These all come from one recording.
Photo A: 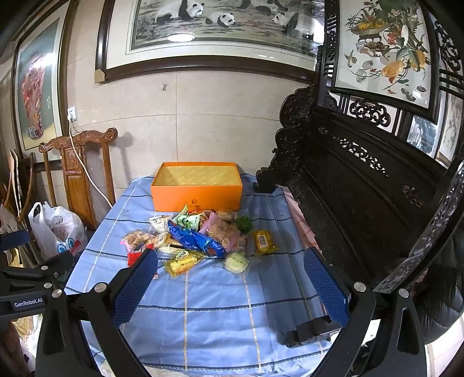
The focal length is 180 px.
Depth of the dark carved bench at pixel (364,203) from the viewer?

Approximately 15 inches

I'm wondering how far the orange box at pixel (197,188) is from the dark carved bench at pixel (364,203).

Approximately 21 inches

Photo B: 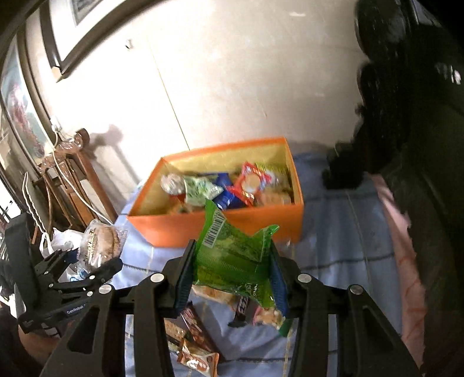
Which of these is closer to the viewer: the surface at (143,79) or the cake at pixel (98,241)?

The cake at pixel (98,241)

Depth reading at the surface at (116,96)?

Approximately 16 inches

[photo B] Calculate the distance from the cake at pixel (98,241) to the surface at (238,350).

Approximately 10 inches

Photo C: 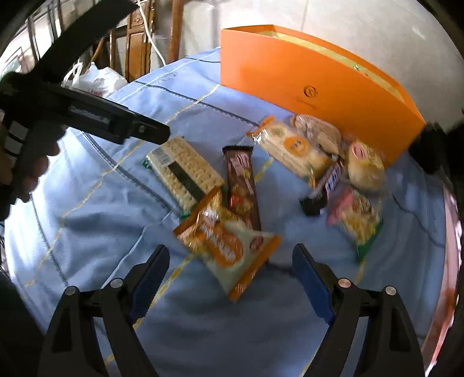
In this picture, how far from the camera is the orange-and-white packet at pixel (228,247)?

Approximately 5 inches

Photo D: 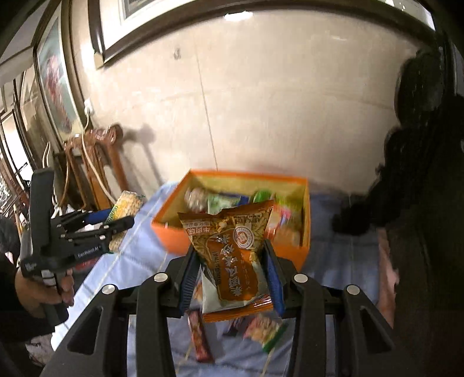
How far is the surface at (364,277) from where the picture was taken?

Approximately 12 inches

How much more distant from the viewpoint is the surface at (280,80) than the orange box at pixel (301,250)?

Approximately 2 inches

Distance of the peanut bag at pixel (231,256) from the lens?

Approximately 4 inches

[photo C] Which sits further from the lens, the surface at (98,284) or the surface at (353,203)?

The surface at (353,203)

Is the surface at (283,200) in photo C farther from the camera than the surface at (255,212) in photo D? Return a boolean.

True

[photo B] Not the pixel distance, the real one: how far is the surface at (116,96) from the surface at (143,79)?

Approximately 5 inches

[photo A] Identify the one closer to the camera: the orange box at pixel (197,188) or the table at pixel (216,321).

The table

